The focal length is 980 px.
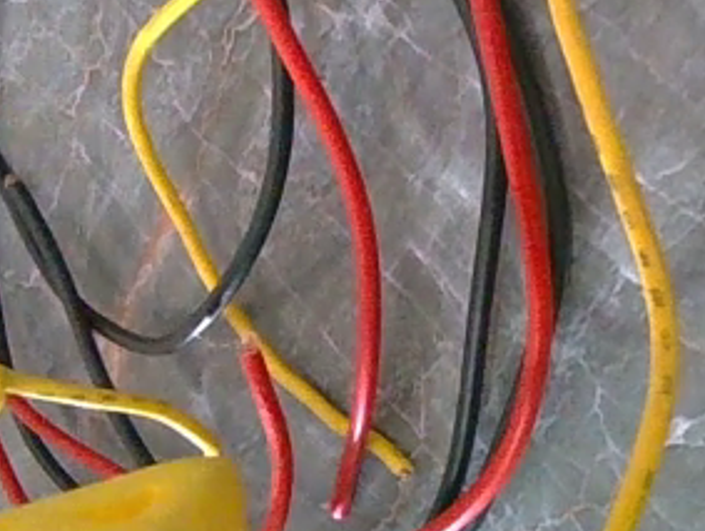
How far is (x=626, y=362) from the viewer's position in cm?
12.3

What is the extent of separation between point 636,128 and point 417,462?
0.223ft

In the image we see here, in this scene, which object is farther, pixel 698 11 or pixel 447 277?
pixel 447 277

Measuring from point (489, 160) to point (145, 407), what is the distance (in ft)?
0.318

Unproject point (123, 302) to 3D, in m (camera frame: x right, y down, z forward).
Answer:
(-0.044, 0.007, 0.205)

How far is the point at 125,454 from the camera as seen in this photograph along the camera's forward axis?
8.65 inches

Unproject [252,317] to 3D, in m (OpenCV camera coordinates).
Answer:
(-0.017, 0.009, 0.176)

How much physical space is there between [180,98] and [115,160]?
26mm

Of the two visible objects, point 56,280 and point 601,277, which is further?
point 56,280

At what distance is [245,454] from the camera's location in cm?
18.9

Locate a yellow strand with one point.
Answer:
(658, 302)

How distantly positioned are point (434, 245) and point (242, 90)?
0.044 meters

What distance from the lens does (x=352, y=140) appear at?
0.482ft

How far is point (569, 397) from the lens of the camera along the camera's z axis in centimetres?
13.1

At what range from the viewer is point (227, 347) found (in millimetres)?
183

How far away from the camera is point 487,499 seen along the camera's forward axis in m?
0.139

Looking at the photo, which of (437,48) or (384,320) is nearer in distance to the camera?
(437,48)

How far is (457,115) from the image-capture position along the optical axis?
131mm
